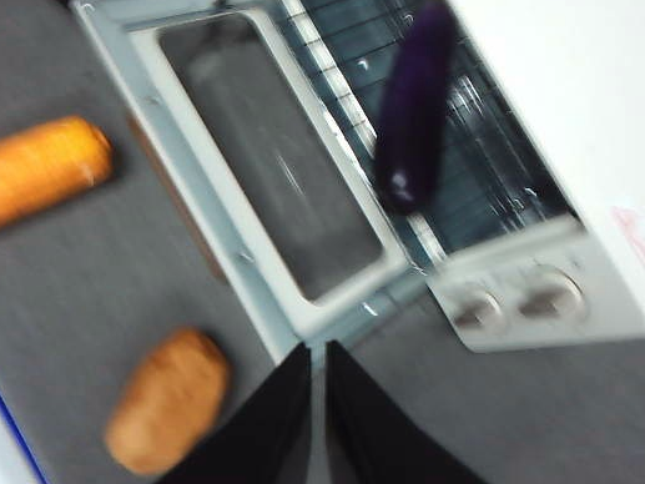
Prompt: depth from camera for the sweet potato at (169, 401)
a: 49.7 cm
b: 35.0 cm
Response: b: 35.0 cm

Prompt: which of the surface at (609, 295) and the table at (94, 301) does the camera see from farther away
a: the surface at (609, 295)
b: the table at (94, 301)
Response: b: the table at (94, 301)

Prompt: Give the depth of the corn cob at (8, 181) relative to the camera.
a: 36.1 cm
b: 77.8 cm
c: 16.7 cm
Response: a: 36.1 cm

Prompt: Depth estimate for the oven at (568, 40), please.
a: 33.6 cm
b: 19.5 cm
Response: a: 33.6 cm

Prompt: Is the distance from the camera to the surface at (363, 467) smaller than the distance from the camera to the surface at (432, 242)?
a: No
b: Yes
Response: b: Yes

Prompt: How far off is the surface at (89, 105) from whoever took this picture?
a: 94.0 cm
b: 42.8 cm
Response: b: 42.8 cm

